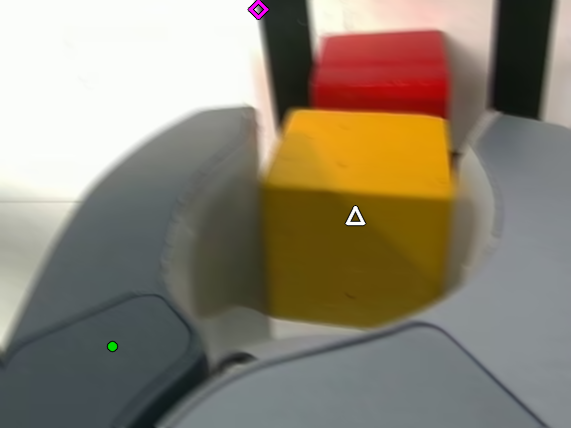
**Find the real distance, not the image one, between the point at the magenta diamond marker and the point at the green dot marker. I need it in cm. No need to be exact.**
15 centimeters

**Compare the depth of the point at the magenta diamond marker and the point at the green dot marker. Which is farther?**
the point at the magenta diamond marker

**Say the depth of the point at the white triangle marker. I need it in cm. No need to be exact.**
11 centimeters

